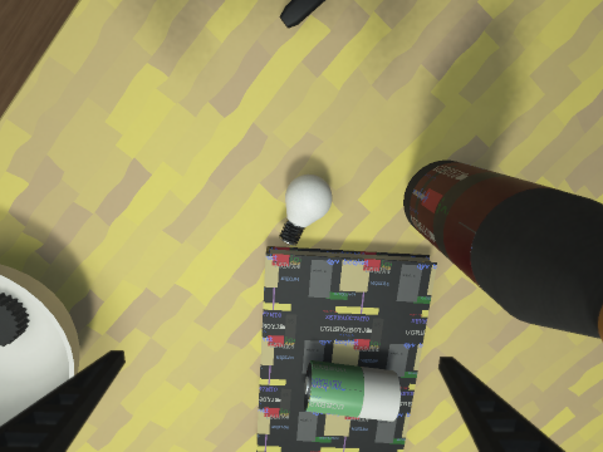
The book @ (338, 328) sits twenty-seven centimetres from the camera.
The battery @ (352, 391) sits twenty-five centimetres from the camera.
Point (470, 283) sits twenty-eight centimetres from the camera.
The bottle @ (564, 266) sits twelve centimetres from the camera.
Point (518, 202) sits fifteen centimetres from the camera.
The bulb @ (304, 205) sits twenty-three centimetres from the camera.
